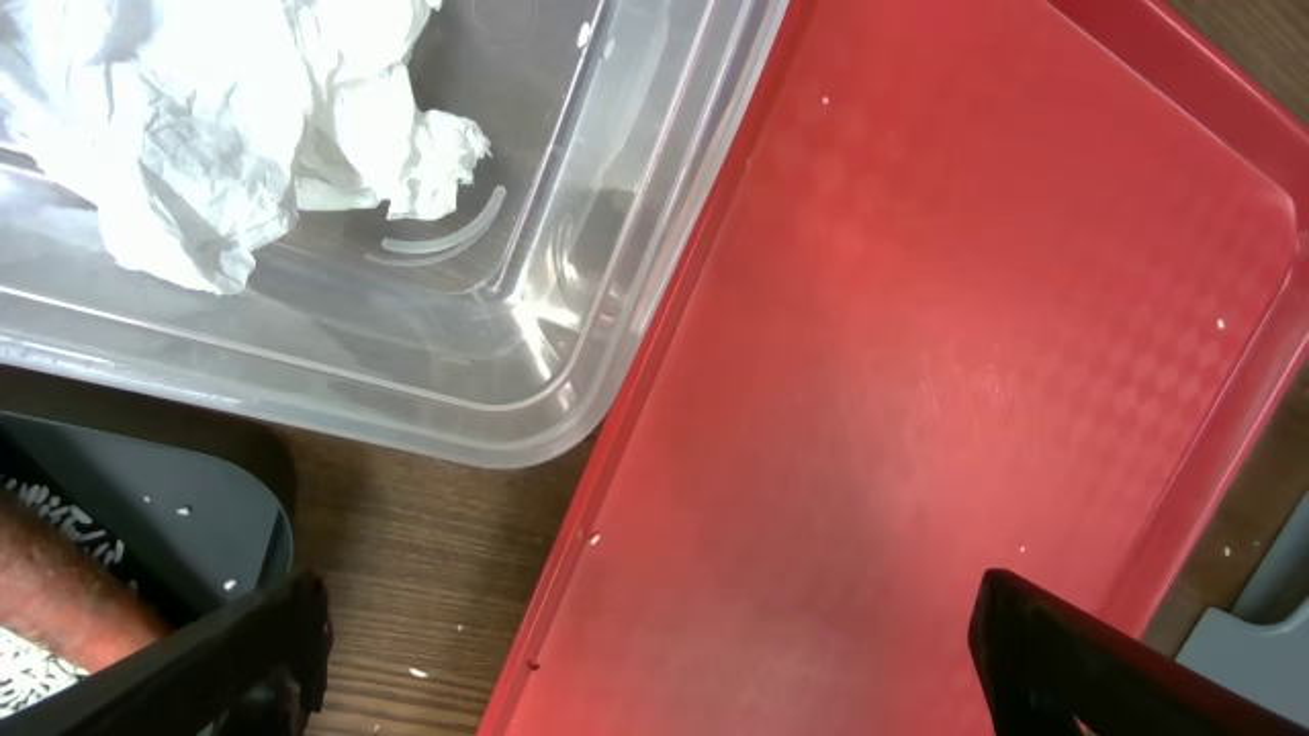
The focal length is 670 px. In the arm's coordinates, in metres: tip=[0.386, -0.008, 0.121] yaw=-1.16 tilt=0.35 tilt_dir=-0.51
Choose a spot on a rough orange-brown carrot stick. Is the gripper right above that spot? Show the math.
Rough orange-brown carrot stick: pixel (70, 610)
Spot straight below the gripper: (541, 376)
Offset right in the image ~ -0.135 m
Offset up in the image ~ -0.056 m
Image right, in the arm's axes = (cos(yaw), sin(yaw)) = (cos(-1.16), sin(-1.16)) = (0.399, -0.917)
Image up, in the arm's axes = (-sin(yaw), cos(yaw)) = (0.917, 0.399)
Move = offset right * image right + offset up * image up = -0.135 * (0.399, -0.917) + (-0.056) * (0.917, 0.399) = (-0.105, 0.101) m
New position = tip + move = (0.386, -0.008) + (-0.105, 0.101) = (0.281, 0.093) m
Distance to move = sqrt((-0.105)**2 + 0.101**2) = 0.146 m
Lined up (within 0.02 m)? 0.146 >= 0.02, so no
